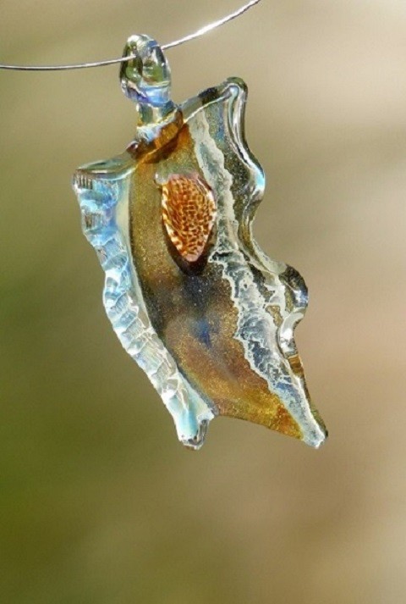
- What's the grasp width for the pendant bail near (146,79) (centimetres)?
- Around 0.6 cm across.
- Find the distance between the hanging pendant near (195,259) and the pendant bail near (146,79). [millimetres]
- approx 24 mm
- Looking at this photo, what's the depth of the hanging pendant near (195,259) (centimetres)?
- 17.1 cm.
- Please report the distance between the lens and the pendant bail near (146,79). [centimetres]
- Somewhere near 16.1 cm.
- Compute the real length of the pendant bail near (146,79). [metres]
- Best guess, 0.011 m.
